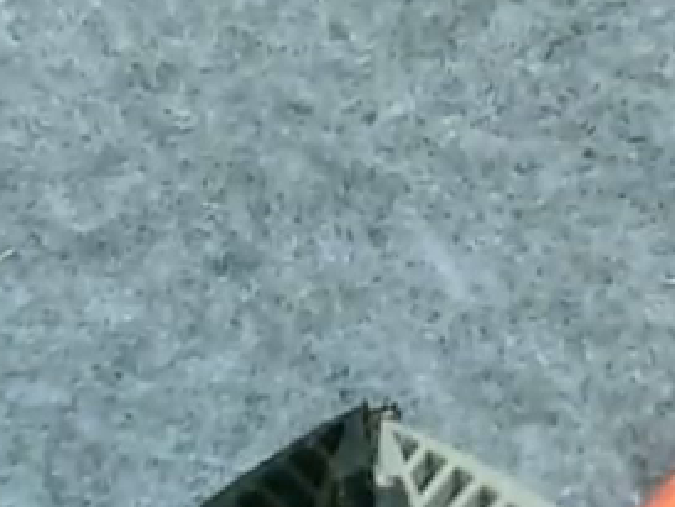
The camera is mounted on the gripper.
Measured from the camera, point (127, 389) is 5.4 inches away.
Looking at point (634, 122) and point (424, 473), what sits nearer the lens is point (424, 473).
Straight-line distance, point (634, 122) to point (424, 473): 2.0 inches.
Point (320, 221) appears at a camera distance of 5.3 inches.
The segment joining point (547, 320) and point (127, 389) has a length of 2.0 inches.
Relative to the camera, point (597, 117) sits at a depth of 5.2 inches.
